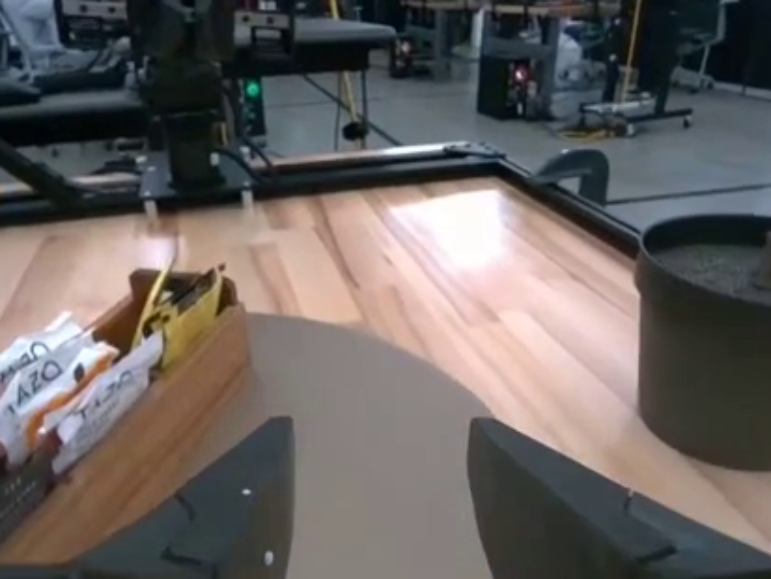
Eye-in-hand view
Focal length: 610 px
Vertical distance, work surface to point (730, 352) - 7.2cm
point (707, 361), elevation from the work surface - 6.2cm
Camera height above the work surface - 21.8cm
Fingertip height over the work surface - 14.6cm
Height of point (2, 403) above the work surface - 7.8cm
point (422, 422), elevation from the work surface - 0.0cm
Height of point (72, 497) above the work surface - 5.3cm
